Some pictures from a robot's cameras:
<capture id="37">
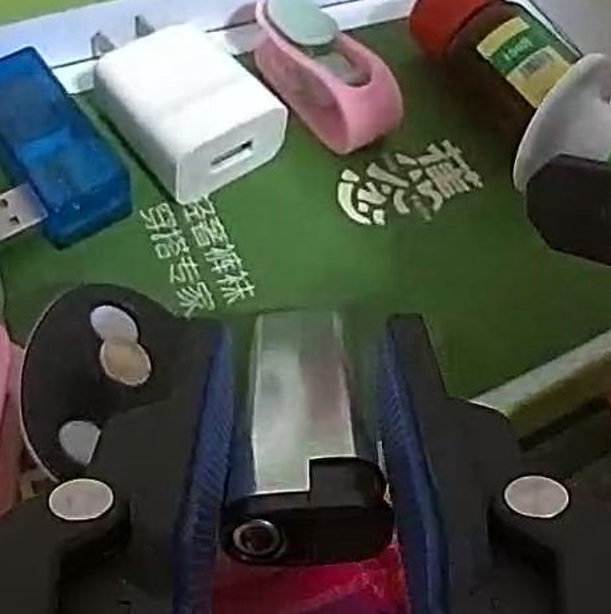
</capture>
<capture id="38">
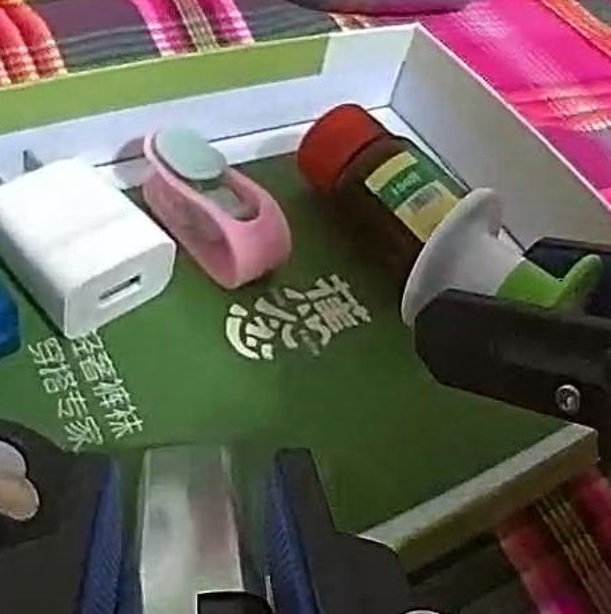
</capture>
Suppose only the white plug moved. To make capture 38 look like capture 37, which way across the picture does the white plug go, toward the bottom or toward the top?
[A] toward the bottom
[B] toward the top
[B] toward the top
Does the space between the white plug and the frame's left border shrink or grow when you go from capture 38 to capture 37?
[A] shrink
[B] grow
[B] grow
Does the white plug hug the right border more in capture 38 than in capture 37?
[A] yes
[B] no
[B] no
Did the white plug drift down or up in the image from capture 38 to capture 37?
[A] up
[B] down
[A] up
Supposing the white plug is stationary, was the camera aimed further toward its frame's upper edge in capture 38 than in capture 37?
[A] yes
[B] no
[A] yes
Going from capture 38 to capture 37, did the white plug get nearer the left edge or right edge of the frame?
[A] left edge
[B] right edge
[B] right edge
